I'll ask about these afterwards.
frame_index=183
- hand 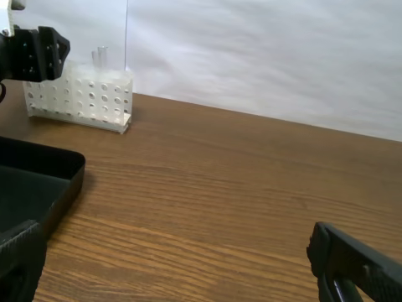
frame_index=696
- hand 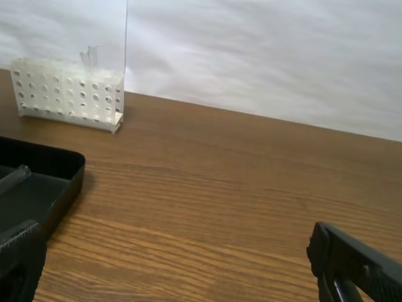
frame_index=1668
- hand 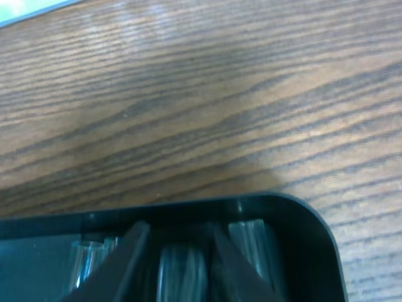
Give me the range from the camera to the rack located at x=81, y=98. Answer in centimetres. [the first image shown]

It's roughly 45.0 centimeters from the lens.

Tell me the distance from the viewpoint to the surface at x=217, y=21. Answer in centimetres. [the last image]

I'd say 17.3 centimeters.

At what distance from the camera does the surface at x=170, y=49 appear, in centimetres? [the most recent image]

Looks like 16.9 centimeters.

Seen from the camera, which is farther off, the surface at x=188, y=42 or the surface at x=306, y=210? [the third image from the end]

The surface at x=188, y=42 is further away.

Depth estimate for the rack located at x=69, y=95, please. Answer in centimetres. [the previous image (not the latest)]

Approximately 44.9 centimeters.

